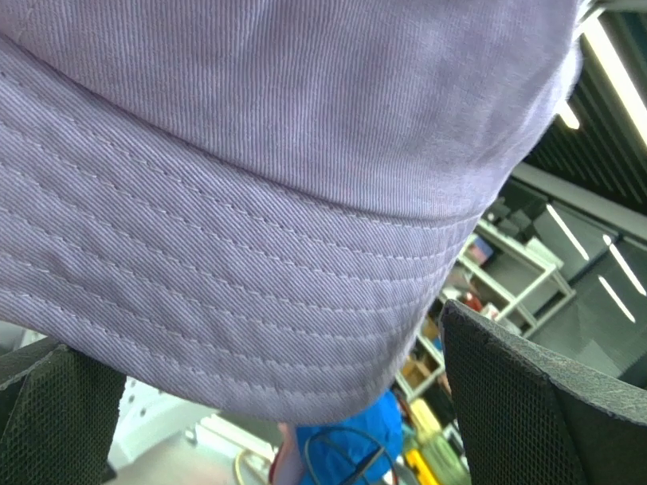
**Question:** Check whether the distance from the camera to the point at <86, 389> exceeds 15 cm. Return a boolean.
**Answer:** False

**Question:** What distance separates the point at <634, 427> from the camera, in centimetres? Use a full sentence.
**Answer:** The distance from the camera to the point at <634, 427> is 6.8 cm.

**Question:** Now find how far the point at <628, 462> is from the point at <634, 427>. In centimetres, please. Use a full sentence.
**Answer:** Going straight from the point at <634, 427> to the point at <628, 462> covers 0.5 cm.

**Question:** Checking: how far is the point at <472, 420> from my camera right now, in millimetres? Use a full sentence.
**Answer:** The camera is separated from the point at <472, 420> by 124 mm.

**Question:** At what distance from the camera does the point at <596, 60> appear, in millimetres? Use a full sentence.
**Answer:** In camera coordinates, the point at <596, 60> has a depth of 3338 mm.

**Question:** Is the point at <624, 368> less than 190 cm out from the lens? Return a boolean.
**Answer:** False

